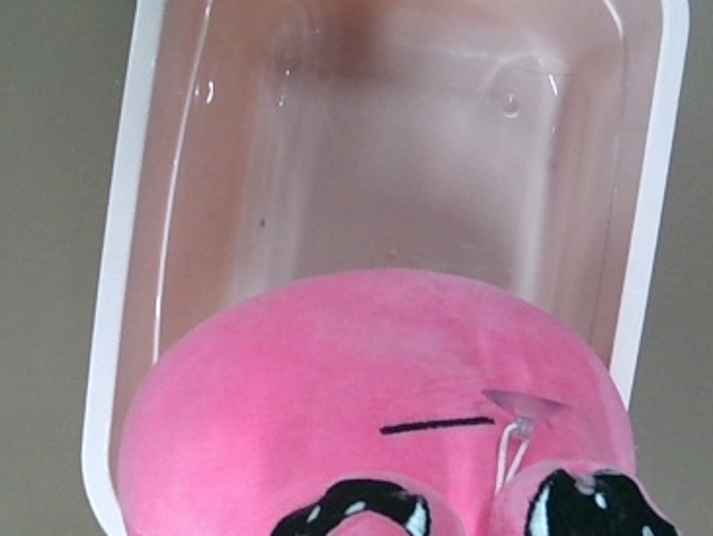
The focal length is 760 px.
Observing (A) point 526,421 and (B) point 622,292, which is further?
(B) point 622,292

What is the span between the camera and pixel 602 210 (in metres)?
0.38

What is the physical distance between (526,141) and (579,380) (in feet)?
0.90

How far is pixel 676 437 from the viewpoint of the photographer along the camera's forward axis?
453 millimetres

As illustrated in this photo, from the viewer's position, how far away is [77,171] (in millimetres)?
486

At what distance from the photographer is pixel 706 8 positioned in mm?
457

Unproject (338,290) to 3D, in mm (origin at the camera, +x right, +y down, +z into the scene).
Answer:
(-5, 8, 250)

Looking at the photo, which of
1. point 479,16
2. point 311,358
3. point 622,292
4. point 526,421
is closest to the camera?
point 526,421

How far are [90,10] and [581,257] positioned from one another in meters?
0.33

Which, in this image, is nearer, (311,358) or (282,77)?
(311,358)

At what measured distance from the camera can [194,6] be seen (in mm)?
365

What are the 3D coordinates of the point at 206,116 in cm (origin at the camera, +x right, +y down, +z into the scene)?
(-7.5, -7.6, 40.0)

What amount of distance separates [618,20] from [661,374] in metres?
0.21

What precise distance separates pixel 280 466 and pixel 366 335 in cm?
4.9

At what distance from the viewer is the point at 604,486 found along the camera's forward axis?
17.4 cm

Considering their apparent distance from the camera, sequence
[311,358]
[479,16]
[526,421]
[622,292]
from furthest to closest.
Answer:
[479,16], [622,292], [311,358], [526,421]

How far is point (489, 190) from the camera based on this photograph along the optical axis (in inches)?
18.27

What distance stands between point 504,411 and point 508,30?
1.037ft

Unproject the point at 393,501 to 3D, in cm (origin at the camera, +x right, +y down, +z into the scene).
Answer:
(0.8, 5.2, 16.6)

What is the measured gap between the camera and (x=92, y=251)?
48.4cm

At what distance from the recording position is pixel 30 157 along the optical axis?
0.49 m

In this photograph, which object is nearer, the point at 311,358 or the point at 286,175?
the point at 311,358

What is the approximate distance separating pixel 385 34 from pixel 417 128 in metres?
0.06
